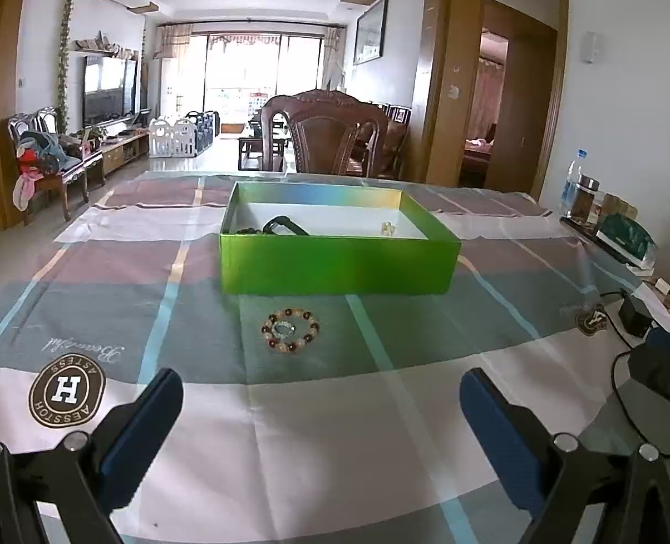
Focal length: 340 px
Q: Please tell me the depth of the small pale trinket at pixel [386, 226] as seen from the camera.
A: About 561 millimetres.
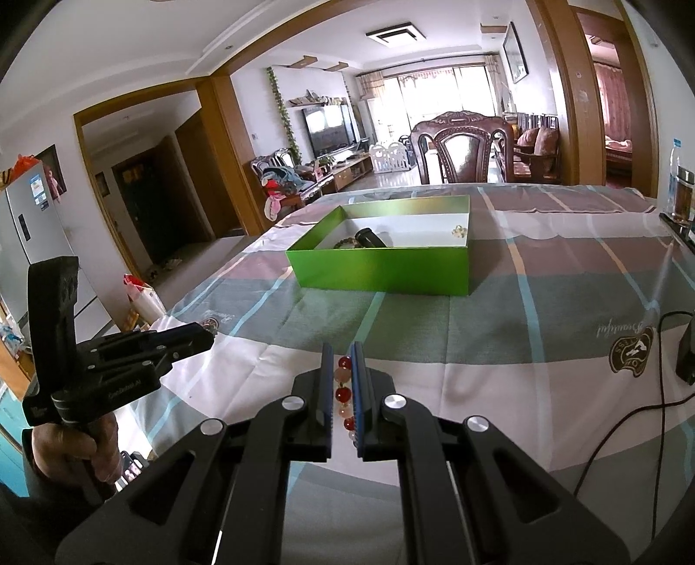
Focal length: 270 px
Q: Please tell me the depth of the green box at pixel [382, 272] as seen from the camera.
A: About 360 millimetres.
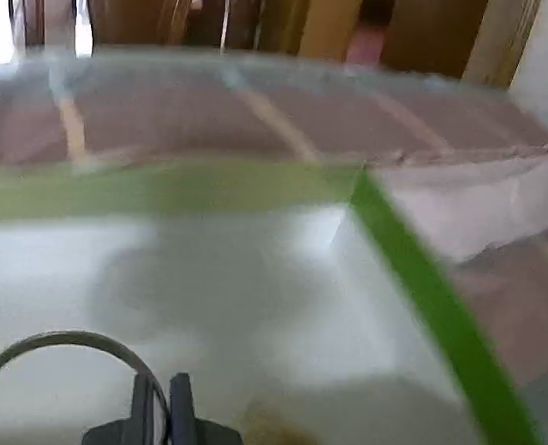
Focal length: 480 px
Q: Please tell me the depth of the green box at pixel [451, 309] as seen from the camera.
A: About 230 millimetres.
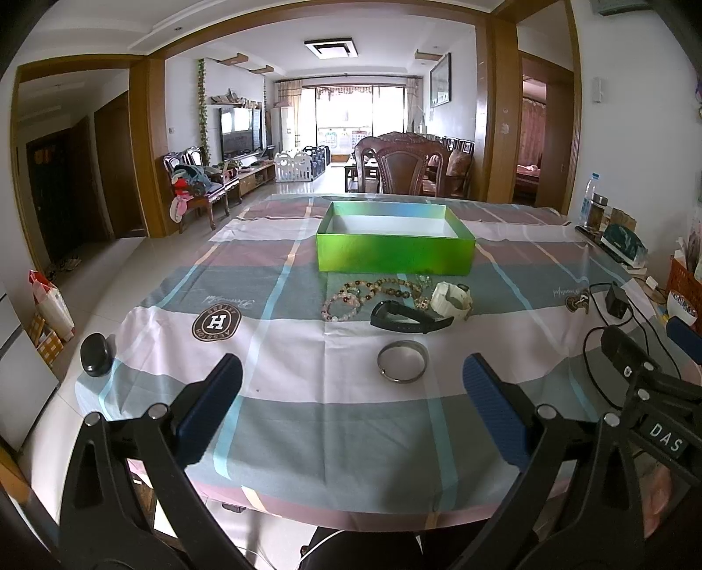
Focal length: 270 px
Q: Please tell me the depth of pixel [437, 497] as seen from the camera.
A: About 164 millimetres.
